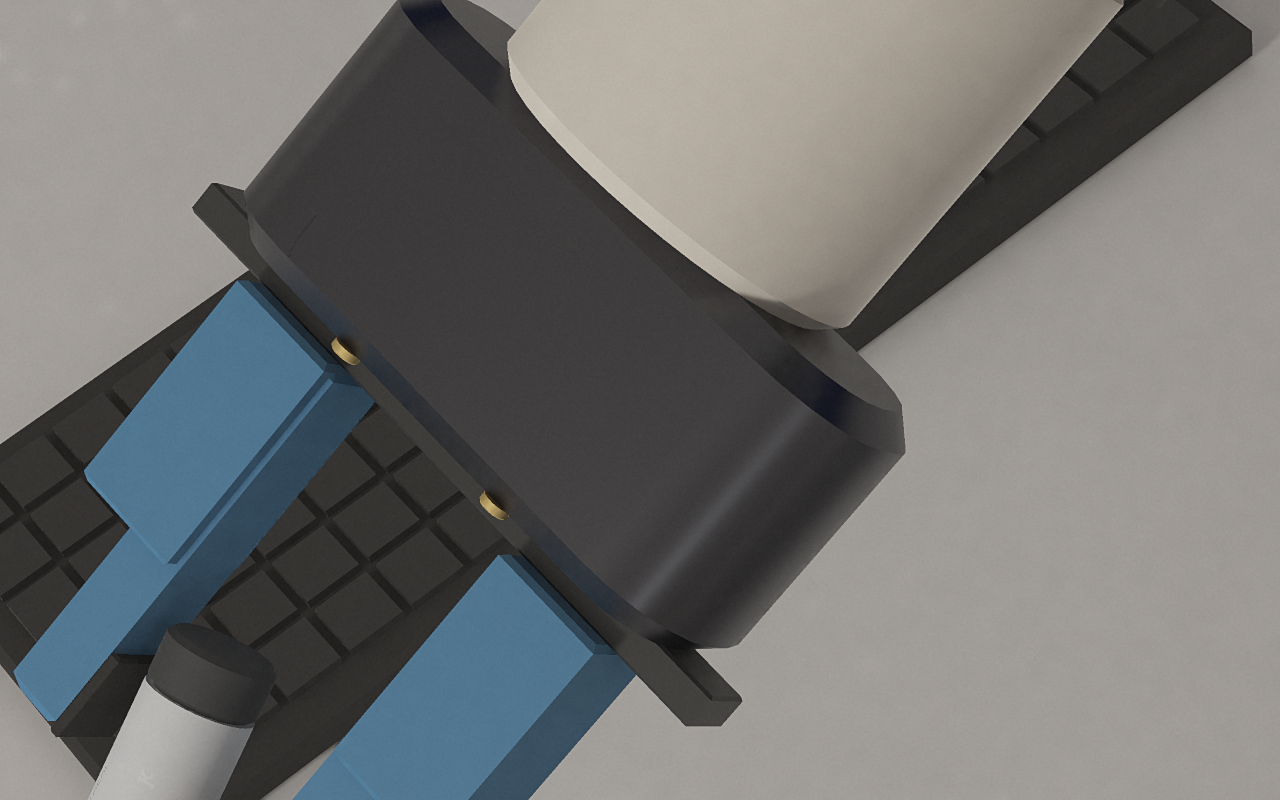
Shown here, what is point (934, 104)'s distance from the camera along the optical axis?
479mm

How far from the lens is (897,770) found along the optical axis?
824mm

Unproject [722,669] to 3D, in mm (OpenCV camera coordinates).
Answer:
(20, 66, 848)

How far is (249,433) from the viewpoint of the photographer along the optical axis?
525 millimetres

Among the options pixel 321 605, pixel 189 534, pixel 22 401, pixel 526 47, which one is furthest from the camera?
pixel 22 401

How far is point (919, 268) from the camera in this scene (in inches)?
35.13

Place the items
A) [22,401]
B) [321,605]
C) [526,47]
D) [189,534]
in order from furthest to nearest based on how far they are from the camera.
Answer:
[22,401], [321,605], [189,534], [526,47]

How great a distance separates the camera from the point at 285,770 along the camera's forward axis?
84.5 centimetres

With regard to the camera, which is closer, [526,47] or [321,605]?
[526,47]

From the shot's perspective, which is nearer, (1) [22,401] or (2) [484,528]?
(2) [484,528]

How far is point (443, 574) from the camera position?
85.7 centimetres

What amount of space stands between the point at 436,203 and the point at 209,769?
96 millimetres

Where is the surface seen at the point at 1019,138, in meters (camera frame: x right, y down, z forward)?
(0.099, -0.068, 0.907)

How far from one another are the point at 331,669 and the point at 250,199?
0.343m

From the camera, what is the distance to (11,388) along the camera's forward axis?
0.935 meters

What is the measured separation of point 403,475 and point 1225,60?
24.6cm

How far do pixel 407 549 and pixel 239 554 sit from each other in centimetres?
32.1

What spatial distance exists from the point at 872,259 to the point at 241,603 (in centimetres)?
39.8

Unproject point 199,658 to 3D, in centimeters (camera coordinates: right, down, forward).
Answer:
(-6.7, 3.9, 52.7)

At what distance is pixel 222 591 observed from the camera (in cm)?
86.7

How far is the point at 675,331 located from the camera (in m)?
0.486

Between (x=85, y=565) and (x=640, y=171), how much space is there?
428 millimetres

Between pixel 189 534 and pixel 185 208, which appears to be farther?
pixel 185 208
